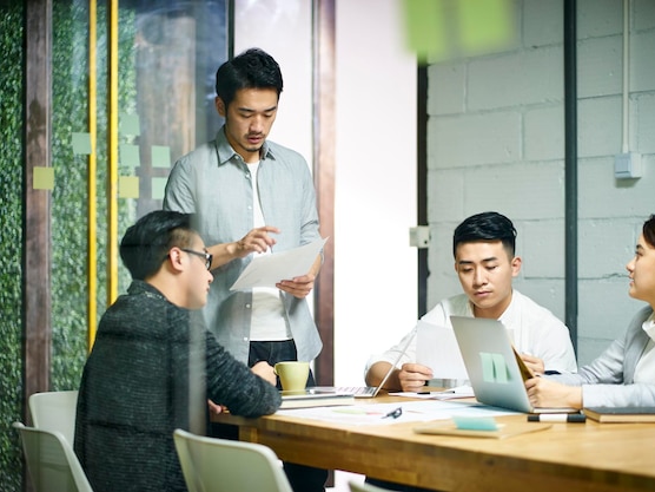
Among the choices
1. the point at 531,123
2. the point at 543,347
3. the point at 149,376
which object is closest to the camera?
the point at 149,376

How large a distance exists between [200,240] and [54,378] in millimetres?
456

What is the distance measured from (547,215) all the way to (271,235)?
98 cm

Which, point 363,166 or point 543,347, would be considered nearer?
point 543,347

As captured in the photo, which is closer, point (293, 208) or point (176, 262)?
point (176, 262)

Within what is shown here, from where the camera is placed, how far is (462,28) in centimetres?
367

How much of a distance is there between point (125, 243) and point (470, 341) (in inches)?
32.0

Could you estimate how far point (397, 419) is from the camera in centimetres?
206

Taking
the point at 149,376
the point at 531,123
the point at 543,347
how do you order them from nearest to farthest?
the point at 149,376 → the point at 543,347 → the point at 531,123

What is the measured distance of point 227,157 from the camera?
282cm

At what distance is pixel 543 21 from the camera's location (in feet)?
11.1

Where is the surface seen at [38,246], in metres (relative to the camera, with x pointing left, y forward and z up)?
(0.64, 2.30, 0.00)

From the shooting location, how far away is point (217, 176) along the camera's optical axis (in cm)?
276

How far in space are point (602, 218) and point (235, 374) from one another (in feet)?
5.08

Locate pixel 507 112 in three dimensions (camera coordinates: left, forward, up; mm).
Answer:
(-613, 3491, 454)

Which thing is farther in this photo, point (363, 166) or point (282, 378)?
point (363, 166)

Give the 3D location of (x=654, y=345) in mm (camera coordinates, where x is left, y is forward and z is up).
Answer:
(-788, 2463, -239)

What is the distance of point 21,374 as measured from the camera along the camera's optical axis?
2.31 m

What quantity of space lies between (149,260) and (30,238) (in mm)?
270

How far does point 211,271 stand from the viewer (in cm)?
264

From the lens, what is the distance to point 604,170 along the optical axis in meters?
3.22

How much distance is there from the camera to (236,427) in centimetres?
241

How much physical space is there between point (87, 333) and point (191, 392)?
0.30 m
